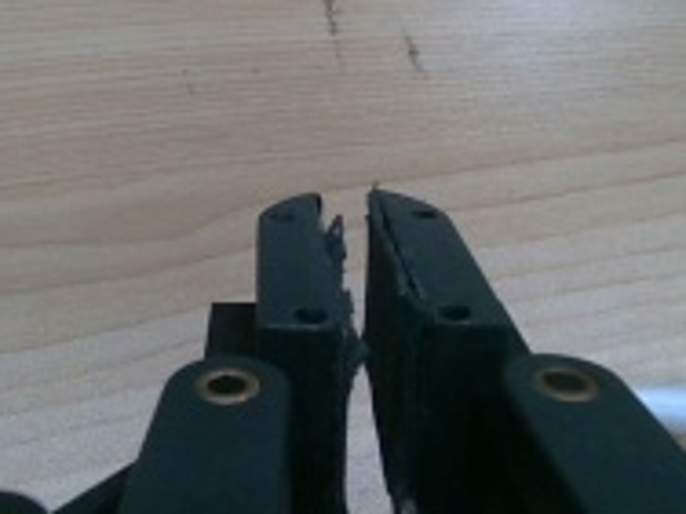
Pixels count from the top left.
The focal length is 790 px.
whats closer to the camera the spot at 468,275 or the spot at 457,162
the spot at 468,275
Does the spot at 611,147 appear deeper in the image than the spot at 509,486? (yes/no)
yes
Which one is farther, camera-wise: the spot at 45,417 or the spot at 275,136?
the spot at 275,136
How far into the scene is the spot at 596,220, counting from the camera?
~20.2cm
